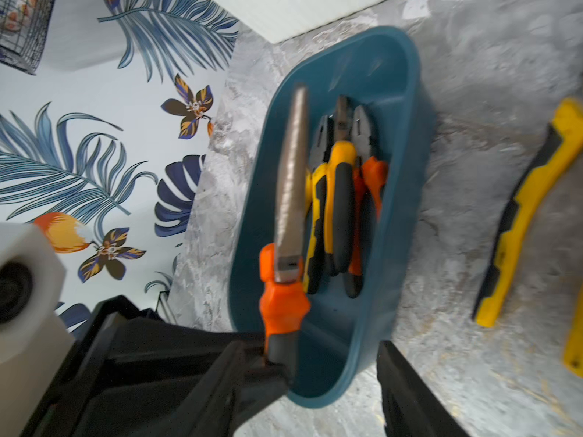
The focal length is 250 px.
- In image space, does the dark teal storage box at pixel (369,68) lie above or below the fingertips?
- above
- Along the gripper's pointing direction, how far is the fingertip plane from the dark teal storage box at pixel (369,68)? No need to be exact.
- 17 cm
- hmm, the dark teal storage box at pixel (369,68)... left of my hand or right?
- right
